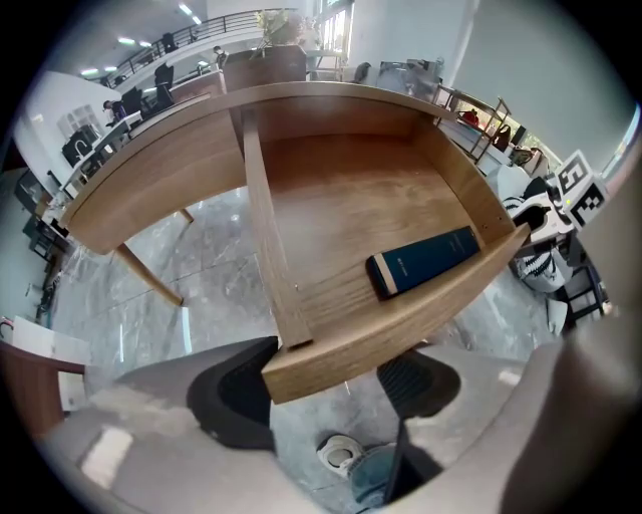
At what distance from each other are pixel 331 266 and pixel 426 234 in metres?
0.137

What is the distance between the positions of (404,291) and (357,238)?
7.4cm

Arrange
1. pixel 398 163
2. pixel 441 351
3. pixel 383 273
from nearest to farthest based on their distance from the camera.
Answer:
1. pixel 441 351
2. pixel 383 273
3. pixel 398 163

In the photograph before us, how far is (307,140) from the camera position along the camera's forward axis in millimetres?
211

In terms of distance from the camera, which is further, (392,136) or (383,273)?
(392,136)

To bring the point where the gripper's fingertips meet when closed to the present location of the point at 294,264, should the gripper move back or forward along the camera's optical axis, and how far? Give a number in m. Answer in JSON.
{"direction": "forward", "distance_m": 0.040}

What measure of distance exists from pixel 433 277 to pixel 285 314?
14.5 cm

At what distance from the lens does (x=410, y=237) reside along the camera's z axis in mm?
170

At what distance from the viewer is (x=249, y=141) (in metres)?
0.115

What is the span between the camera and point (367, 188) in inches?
7.50

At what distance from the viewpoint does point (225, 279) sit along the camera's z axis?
45.5cm

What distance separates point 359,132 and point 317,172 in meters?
0.146

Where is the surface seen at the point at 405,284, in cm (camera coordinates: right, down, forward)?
(7.9, 2.3, 13.8)

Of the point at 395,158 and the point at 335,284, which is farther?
the point at 395,158

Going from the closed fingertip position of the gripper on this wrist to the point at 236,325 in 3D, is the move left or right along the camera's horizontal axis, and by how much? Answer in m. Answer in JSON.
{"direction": "left", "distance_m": 0.271}

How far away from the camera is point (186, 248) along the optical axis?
19.92 inches

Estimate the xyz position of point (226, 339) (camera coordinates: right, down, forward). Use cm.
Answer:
(-28.9, 23.0, 36.8)

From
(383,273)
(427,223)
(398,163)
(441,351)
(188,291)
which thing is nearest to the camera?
(441,351)

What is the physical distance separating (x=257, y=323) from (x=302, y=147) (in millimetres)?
440

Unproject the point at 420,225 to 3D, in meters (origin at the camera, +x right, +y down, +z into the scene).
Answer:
(0.128, -0.048, 0.181)

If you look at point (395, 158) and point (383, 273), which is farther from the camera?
point (395, 158)

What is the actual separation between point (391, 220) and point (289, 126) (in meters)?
0.214

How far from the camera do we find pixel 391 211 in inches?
7.15

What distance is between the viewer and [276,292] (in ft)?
0.310

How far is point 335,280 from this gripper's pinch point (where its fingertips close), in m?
0.051

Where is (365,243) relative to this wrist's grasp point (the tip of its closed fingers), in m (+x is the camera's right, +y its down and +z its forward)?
(0.036, -0.073, 0.051)

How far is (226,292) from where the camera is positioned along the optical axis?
0.435 metres
